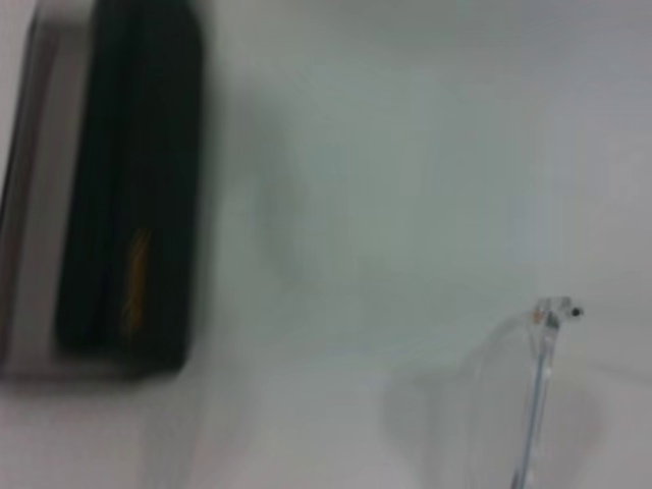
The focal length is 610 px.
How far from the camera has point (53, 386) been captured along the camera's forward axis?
10.05 inches

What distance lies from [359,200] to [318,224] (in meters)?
0.025

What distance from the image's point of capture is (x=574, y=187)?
34.1 cm

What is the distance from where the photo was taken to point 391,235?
0.308 metres

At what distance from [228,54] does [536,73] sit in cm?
17.6

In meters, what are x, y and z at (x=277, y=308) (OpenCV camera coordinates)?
(-0.026, 0.029, 0.285)

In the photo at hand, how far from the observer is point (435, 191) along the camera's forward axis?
0.321 m

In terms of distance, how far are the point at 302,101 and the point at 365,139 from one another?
37 mm

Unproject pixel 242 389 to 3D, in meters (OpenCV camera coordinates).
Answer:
(-0.039, 0.063, 0.271)

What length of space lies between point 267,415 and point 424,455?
0.241 feet

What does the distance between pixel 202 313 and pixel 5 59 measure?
0.147 m

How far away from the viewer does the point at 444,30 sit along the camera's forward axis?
1.155 ft

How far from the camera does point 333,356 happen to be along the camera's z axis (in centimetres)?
28.4

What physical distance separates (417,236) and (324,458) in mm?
115

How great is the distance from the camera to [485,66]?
0.351m

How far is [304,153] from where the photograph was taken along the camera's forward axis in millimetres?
308

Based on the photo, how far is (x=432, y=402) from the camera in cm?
28.8

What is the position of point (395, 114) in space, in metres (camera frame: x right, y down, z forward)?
(0.033, -0.070, 0.327)
